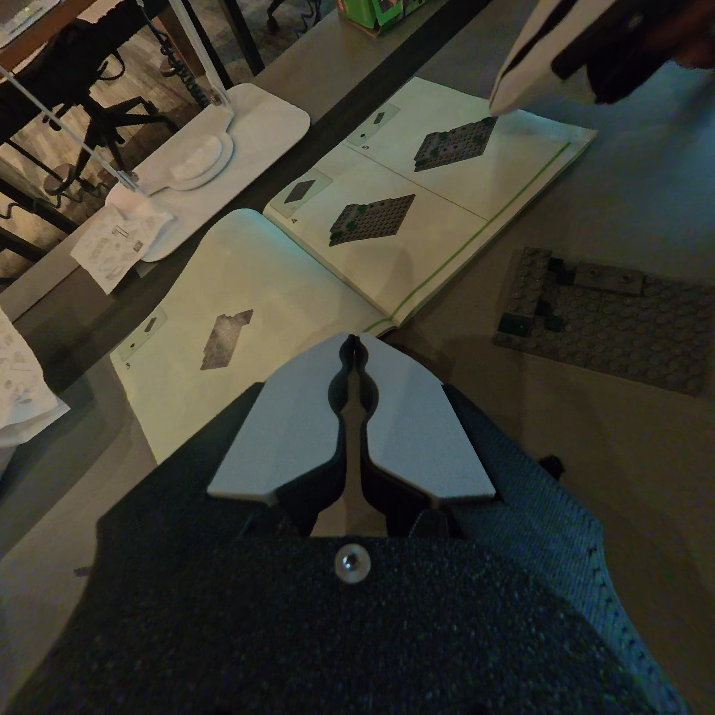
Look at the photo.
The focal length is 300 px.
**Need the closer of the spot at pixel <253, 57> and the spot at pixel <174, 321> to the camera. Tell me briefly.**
The spot at pixel <174, 321>, it seems.

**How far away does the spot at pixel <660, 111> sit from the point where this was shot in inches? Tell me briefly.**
Roughly 8.2 in from the viewpoint.

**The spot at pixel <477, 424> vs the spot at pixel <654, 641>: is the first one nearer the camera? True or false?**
True

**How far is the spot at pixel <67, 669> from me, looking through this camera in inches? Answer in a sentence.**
I'd estimate 1.6 in.

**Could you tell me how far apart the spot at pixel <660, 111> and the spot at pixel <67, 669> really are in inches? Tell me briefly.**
Estimated: 14.6 in.

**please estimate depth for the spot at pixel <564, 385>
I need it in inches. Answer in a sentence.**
The camera is 6.6 in from the spot at pixel <564, 385>.

